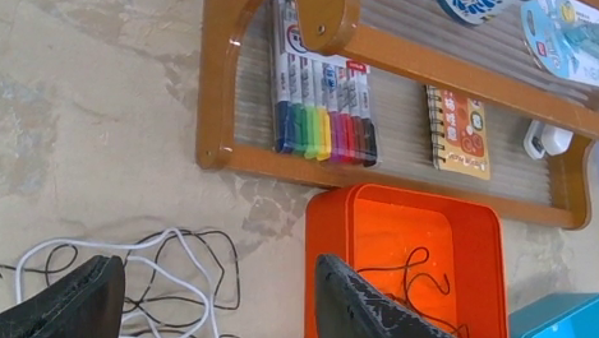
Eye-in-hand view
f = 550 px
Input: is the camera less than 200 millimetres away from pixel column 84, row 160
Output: no
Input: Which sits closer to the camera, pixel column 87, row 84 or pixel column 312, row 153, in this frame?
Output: pixel column 87, row 84
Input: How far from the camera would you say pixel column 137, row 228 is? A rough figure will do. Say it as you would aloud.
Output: three hundred eighty-two millimetres
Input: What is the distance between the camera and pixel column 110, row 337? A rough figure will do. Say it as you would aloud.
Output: one hundred twenty-eight millimetres
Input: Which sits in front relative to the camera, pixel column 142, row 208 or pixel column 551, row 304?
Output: pixel column 142, row 208
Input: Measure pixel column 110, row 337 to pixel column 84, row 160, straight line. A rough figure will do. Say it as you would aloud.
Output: two hundred sixty-six millimetres
